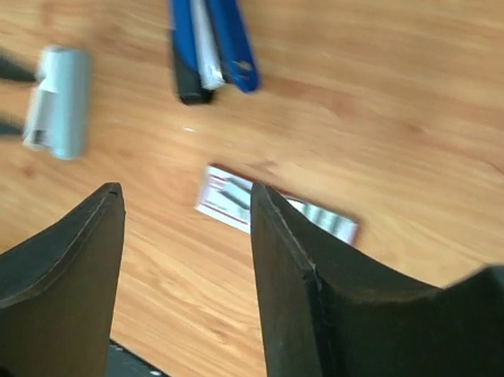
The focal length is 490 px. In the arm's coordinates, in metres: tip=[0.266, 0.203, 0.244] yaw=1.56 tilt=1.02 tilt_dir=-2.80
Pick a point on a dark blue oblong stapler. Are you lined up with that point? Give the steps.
Dark blue oblong stapler: at (215, 62)
Spot straight below the gripper: (338, 177)
Error right in the image ≈ -0.086 m
Error up in the image ≈ 0.089 m
Image right, in the arm's axes = (cos(yaw), sin(yaw)) = (cos(1.56), sin(1.56)) = (0.011, 1.000)
Image up, in the arm's axes = (-sin(yaw), cos(yaw)) = (-1.000, 0.011)
Move = error right × image right + error up × image up = -0.086 × (0.011, 1.000) + 0.089 × (-1.000, 0.011) = (-0.090, -0.085) m
Target = tip + move = (0.266, 0.203) + (-0.090, -0.085) = (0.176, 0.118) m
Distance to move = √((-0.090)² + (-0.085)²) = 0.124 m
Lined up (within 0.02 m)? 0.124 ≥ 0.02, so no
